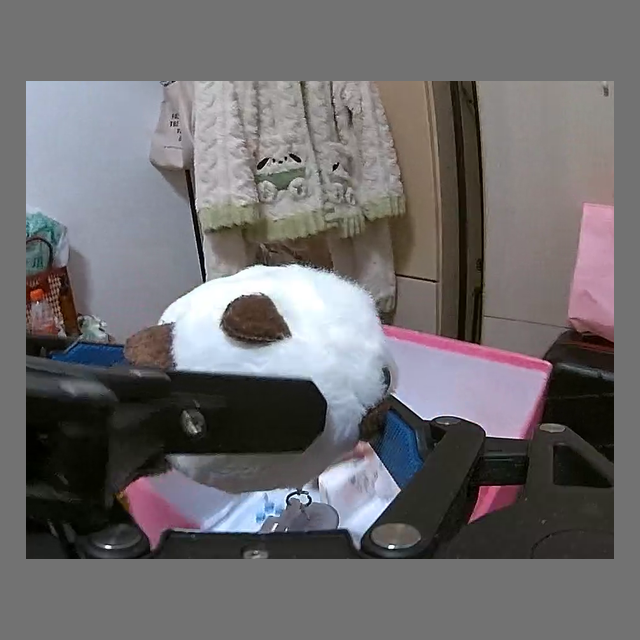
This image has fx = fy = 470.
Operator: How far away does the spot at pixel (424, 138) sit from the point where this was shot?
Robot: About 47.2 inches.
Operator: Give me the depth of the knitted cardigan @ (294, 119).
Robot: Looks like 39.6 inches.
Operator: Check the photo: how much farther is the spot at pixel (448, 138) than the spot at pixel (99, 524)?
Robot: I'd say 46.0 inches.
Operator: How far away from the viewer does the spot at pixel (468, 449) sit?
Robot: Looks like 3.5 inches.
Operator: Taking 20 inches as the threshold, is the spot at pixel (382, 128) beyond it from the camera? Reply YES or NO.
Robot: YES
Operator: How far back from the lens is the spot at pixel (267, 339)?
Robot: 4.9 inches, roughly.
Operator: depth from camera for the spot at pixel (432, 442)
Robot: Estimated at 4.1 inches.
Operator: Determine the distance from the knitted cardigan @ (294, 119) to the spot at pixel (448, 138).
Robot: It comes to 18.8 inches.
